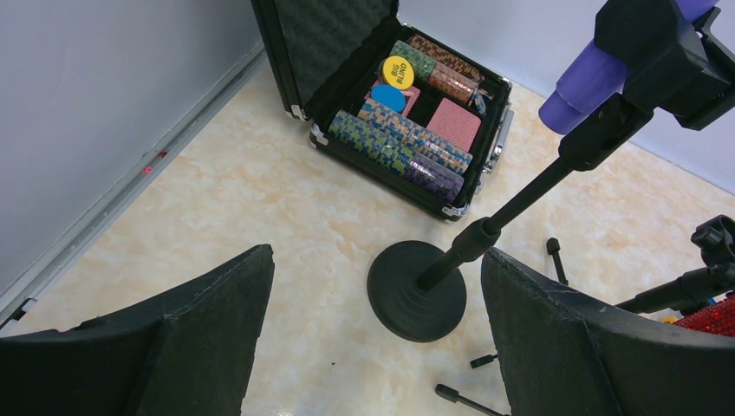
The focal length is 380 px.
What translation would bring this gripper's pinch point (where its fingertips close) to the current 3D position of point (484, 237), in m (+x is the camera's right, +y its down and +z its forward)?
(0.083, 0.002, 0.131)

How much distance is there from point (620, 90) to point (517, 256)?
300 millimetres

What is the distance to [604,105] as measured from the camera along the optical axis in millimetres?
185

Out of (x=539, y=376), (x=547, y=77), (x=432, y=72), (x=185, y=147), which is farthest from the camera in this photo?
(x=547, y=77)

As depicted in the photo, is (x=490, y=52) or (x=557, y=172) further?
(x=490, y=52)

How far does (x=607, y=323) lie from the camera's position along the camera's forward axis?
7.4cm

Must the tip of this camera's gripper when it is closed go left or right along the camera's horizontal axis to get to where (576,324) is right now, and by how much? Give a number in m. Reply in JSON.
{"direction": "right", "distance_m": 0.042}

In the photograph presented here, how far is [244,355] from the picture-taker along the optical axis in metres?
0.118

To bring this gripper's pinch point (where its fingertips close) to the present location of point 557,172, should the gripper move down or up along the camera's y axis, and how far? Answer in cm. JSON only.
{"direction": "up", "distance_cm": 4.0}

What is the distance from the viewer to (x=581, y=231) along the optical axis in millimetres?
527

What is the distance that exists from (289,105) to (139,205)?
0.609 feet

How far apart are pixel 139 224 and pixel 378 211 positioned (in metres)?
0.247

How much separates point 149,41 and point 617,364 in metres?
0.442

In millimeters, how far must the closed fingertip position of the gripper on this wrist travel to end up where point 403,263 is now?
258

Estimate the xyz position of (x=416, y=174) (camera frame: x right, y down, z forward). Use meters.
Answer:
(0.050, -0.039, 0.440)

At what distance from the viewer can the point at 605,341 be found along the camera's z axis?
6.8 centimetres

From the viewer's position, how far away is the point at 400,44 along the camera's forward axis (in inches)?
21.61

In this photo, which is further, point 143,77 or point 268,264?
point 143,77

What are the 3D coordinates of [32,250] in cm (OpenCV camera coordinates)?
(-30.7, 3.8, 33.3)

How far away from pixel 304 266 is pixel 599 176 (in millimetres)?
502

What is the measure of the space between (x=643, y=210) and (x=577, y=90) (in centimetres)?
49.9

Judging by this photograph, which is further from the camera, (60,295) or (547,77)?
(547,77)

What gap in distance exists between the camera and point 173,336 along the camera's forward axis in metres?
0.078

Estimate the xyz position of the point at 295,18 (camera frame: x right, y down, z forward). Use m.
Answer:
(-0.080, -0.192, 0.378)

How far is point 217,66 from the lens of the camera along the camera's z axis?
49.0 centimetres

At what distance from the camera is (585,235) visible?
0.525 metres

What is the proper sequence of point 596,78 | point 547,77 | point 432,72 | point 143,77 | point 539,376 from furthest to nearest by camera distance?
point 547,77 → point 432,72 → point 143,77 → point 596,78 → point 539,376
